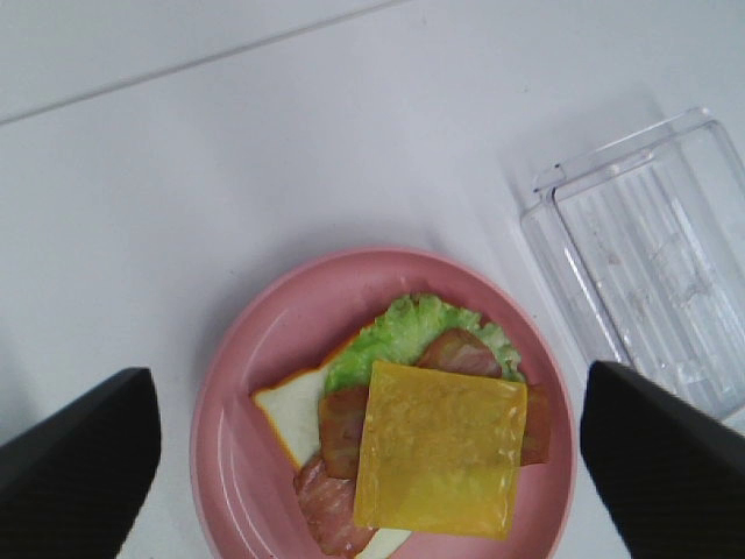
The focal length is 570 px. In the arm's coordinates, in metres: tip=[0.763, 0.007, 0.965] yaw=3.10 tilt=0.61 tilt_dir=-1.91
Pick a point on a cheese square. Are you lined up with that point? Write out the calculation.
Cheese square: pixel (444, 431)
Spot straight below the gripper: (288, 388)
Error right in the image ≈ 0.082 m
Error up in the image ≈ -0.022 m
Image right, in the arm's axes = (cos(yaw), sin(yaw)) = (cos(3.10), sin(3.10)) = (-0.999, 0.042)
Image up, in the arm's axes = (-sin(yaw), cos(yaw)) = (-0.042, -0.999)
Move = error right × image right + error up × image up = 0.082 × (-0.999, 0.042) + (-0.022) × (-0.042, -0.999) = (-0.081, 0.025) m
Goal = tip + move = (0.763, 0.007) + (-0.081, 0.025) = (0.682, 0.032) m
Distance to move = √((-0.081)² + 0.025²) = 0.085 m
Lined up (within 0.02 m)? 0.085 ≥ 0.02, so no
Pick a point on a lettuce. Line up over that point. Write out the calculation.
Lettuce: pixel (414, 319)
Spot straight below the gripper: (288, 388)
Error right in the image ≈ 0.067 m
Error up in the image ≈ 0.038 m
Image right, in the arm's axes = (cos(yaw), sin(yaw)) = (cos(3.10), sin(3.10)) = (-0.999, 0.042)
Image up, in the arm's axes = (-sin(yaw), cos(yaw)) = (-0.042, -0.999)
Move = error right × image right + error up × image up = 0.067 × (-0.999, 0.042) + 0.038 × (-0.042, -0.999) = (-0.069, -0.035) m
Goal = tip + move = (0.763, 0.007) + (-0.069, -0.035) = (0.694, -0.028) m
Distance to move = √((-0.069)² + (-0.035)²) = 0.077 m
Lined up to begin with (within 0.02 m)? 0.077 ≥ 0.02, so no
